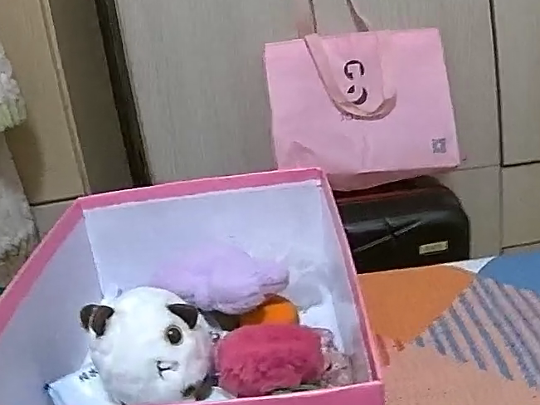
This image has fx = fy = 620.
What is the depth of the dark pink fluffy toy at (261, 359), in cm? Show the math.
True span ≈ 6.3 cm
Endpoints: (214, 366), (326, 350)
Span in pixels = √((326 − 214)² + (366 − 350)²) = 113 px
Distance from the camera = focal length × true span ÷ span in pixels = 620 × 6.3 ÷ 113 = 34.6 cm
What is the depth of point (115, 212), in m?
0.502
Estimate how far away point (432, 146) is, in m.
1.015
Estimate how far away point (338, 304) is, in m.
0.426
